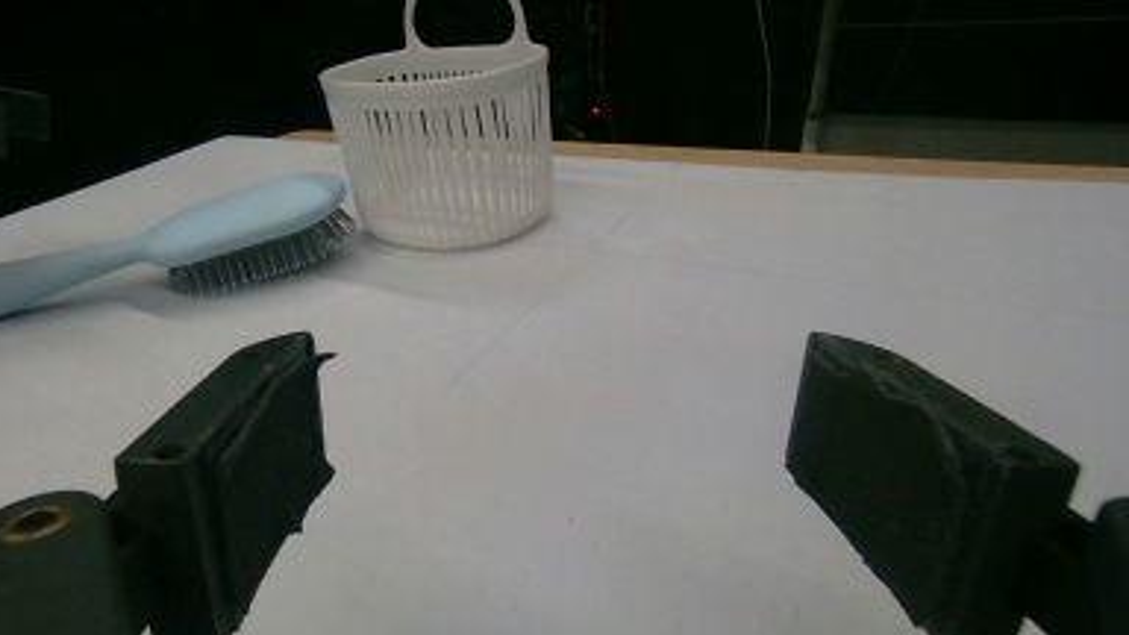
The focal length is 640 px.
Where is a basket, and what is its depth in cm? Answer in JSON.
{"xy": [439, 110], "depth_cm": 31.5}
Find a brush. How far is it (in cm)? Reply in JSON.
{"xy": [257, 233], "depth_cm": 33.7}
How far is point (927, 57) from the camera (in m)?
1.343
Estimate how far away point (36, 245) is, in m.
0.467
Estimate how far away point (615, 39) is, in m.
1.804
